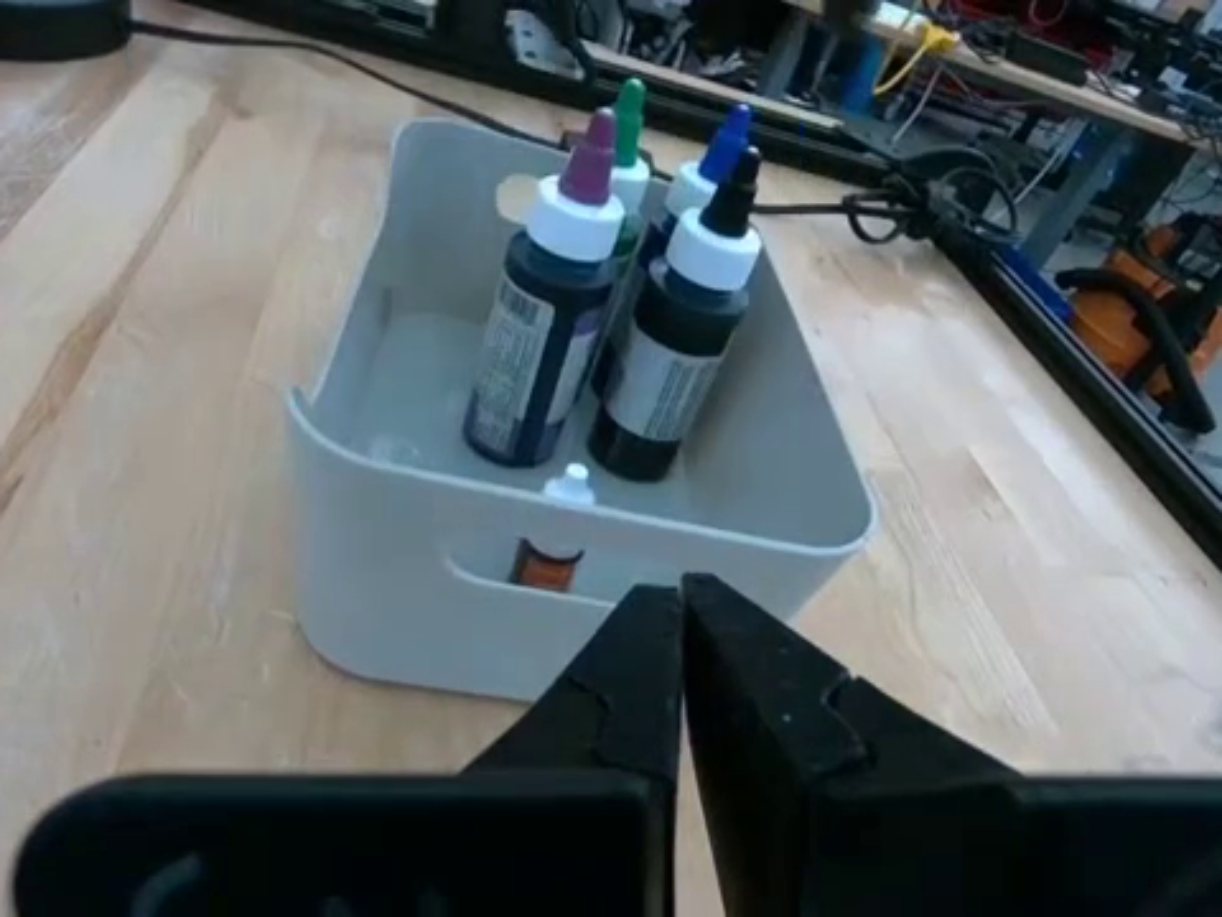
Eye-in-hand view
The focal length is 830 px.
**Question:** how long the bottle located at (553, 294) in real life
1: 0.116 metres
2: 0.058 metres
3: 0.014 metres
4: 0.029 metres
**Answer:** 1: 0.116 metres

**Question:** How much is the width of the bottle located at (553, 294)?
1: 0.033 metres
2: 0.060 metres
**Answer:** 1: 0.033 metres

**Question:** i need the depth for the bottle located at (553, 294)
1: 0.247 metres
2: 0.538 metres
3: 1.172 metres
4: 2.551 metres
**Answer:** 1: 0.247 metres

